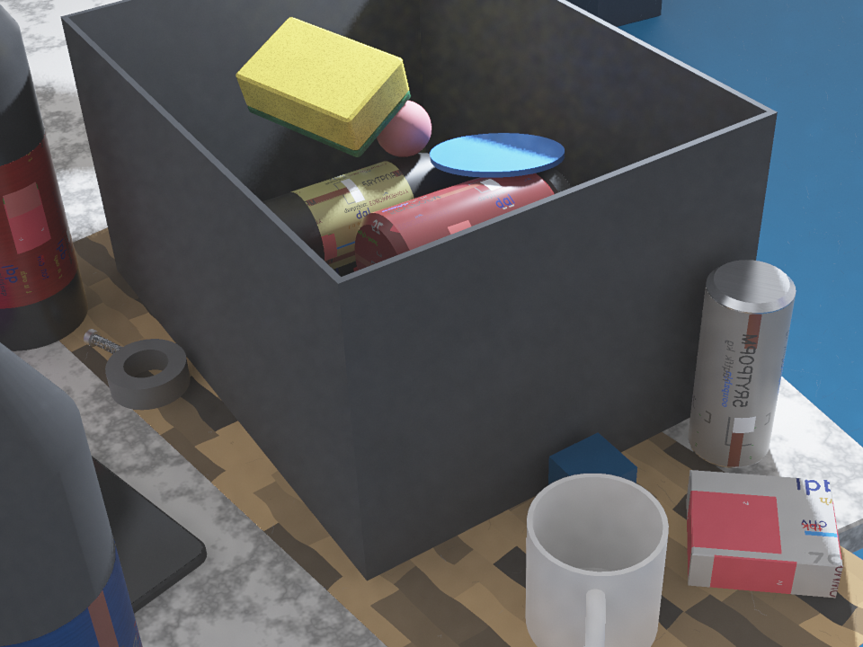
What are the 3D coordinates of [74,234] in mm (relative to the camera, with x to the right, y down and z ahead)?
(-303, -75, 1087)

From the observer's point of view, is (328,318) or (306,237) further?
(306,237)

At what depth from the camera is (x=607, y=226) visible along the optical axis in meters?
0.727

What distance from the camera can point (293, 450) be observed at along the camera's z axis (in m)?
0.802

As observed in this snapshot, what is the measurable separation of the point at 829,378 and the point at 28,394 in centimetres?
180.3

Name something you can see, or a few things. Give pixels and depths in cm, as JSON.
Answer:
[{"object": "bolt", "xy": [100, 341], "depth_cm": 95.1}, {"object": "box", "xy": [762, 534], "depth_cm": 75.1}]

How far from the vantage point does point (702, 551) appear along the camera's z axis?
0.742 m

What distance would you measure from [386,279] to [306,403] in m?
0.128

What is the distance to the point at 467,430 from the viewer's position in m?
0.750

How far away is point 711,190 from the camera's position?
763mm

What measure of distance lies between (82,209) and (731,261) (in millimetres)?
586

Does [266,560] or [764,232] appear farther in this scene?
[764,232]

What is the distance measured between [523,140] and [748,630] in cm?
36.8

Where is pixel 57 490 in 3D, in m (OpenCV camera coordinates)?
(-0.152, 0.068, 0.521)

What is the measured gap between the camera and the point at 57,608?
54.7 centimetres

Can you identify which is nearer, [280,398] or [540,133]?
[280,398]

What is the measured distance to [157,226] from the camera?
0.887m

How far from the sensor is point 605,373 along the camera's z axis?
79.6 centimetres
